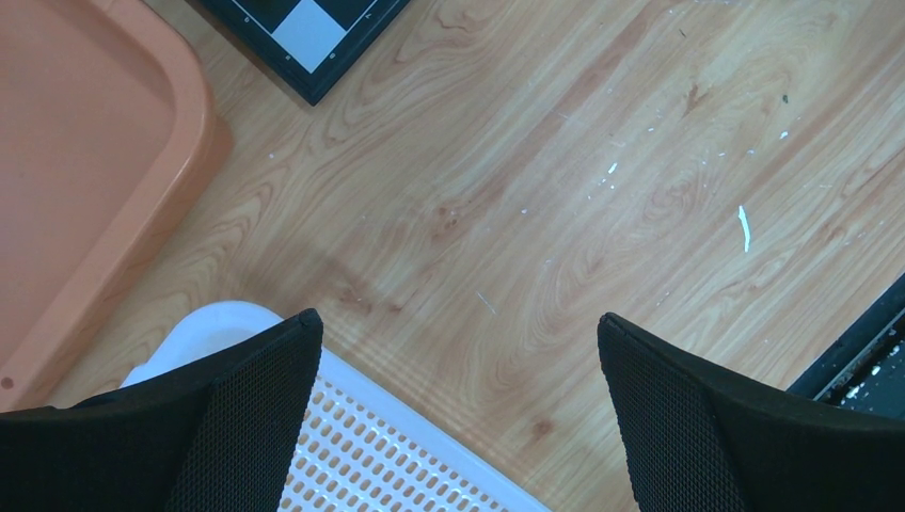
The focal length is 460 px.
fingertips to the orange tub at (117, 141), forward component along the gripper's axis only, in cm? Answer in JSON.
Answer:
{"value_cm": 18.4}
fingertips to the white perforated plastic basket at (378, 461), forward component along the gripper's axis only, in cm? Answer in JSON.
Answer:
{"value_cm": 2.1}
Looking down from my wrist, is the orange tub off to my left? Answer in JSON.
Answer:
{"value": true}
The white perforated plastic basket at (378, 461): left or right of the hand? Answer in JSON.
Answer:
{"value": "left"}
